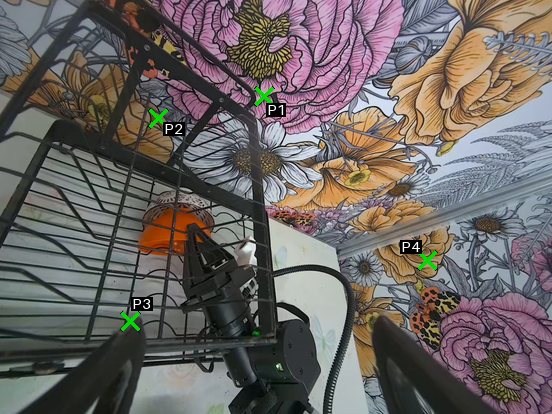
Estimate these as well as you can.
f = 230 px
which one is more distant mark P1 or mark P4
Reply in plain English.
Mark P4 is the more distant one.
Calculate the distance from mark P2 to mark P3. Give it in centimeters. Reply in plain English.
Estimated: 40.0 cm.
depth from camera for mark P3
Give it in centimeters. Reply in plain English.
It's about 8.6 cm away.
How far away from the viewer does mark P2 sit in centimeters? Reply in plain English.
About 40.2 cm from the camera.
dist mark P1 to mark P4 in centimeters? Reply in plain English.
I get 69.3 cm.
